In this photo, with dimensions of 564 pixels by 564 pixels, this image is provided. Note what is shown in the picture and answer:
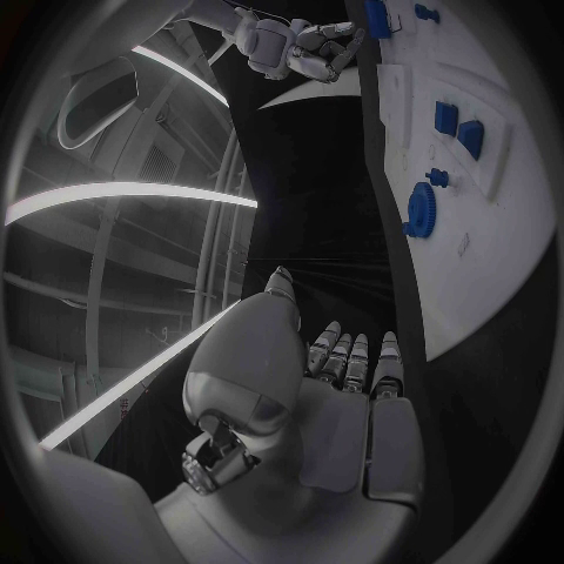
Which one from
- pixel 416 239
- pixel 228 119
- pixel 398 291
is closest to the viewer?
pixel 416 239

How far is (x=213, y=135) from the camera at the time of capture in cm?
214.7

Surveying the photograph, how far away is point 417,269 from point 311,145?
4.359ft

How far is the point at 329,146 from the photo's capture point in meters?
1.118

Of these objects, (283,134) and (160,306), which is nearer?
(283,134)

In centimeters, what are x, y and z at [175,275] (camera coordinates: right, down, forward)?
(-147.7, -8.9, 189.2)

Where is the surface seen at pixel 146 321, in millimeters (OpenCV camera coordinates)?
(-1880, 412, 1689)

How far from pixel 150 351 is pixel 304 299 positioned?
2223 millimetres

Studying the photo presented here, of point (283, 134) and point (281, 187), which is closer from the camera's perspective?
point (283, 134)

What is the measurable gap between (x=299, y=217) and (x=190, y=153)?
2.064m

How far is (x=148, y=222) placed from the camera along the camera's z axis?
160.4cm

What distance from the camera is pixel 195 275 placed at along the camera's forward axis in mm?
2135

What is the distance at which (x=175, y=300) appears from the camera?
1982mm

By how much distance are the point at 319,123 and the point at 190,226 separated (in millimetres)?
2056

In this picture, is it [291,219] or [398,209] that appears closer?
[398,209]

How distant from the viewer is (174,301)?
1966 millimetres

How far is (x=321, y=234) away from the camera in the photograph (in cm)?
139.5

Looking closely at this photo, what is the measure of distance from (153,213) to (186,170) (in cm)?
79.5

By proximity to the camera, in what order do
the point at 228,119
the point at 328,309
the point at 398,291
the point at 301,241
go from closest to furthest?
1. the point at 398,291
2. the point at 328,309
3. the point at 301,241
4. the point at 228,119

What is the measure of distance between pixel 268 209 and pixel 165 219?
1468 millimetres

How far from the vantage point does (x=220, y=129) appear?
2.213 meters

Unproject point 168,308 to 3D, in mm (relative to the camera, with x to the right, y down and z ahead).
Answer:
(-1620, 278, 1899)

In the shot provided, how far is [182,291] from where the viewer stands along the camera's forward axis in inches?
81.20
